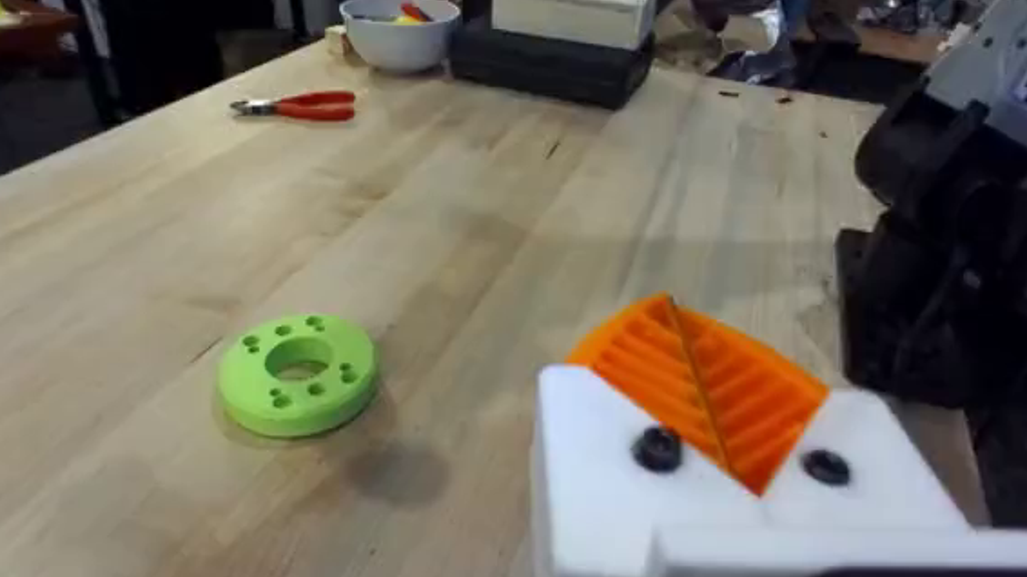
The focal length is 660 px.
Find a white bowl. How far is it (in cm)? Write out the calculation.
Location: (401, 29)
Edges: (345, 30), (450, 37)
Size in pixels = sqrt((450 - 345)^2 + (37 - 30)^2) = 105 px
Actual size ≈ 12.8 cm
Distance from the camera = focal length * actual size / size in pixels = 660 * 12.8 / 105 = 80.5 cm
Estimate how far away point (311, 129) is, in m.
0.699
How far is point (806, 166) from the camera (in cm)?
69.8
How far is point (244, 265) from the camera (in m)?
0.490
